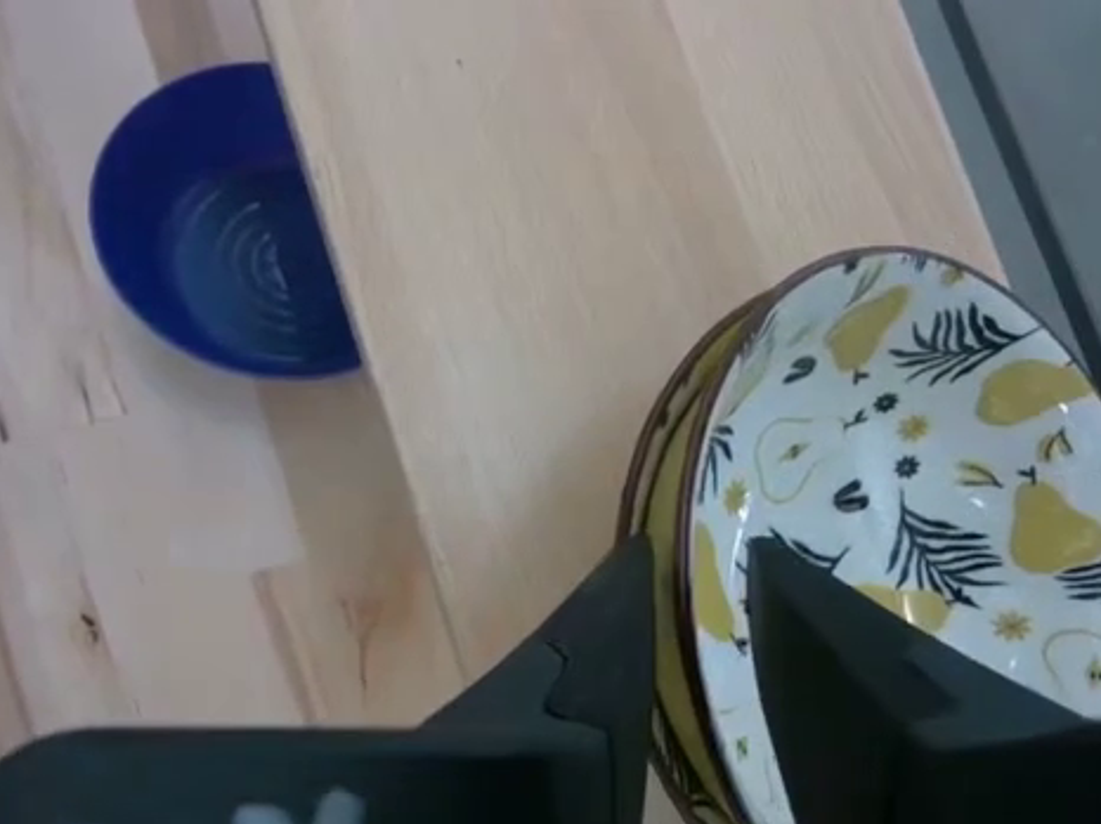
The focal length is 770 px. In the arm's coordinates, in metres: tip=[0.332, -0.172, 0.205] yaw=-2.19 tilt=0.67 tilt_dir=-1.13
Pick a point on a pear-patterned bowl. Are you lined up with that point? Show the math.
Pear-patterned bowl: at (943, 508)
Spot straight below the gripper: (701, 559)
Error right in the image ≈ 0.072 m
Error up in the image ≈ 0.012 m
Image right, in the arm's axes = (cos(yaw), sin(yaw)) = (cos(-2.19), sin(-2.19)) = (-0.580, -0.814)
Image up, in the arm's axes = (-sin(yaw), cos(yaw)) = (0.814, -0.580)
Move = error right × image right + error up × image up = 0.072 × (-0.580, -0.814) + 0.012 × (0.814, -0.580) = (-0.032, -0.066) m
Goal = tip + move = (0.332, -0.172) + (-0.032, -0.066) = (0.300, -0.238) m
Distance to move = √((-0.032)² + (-0.066)²) = 0.073 m
Lined up (within 0.02 m)? 0.073 ≥ 0.02, so no
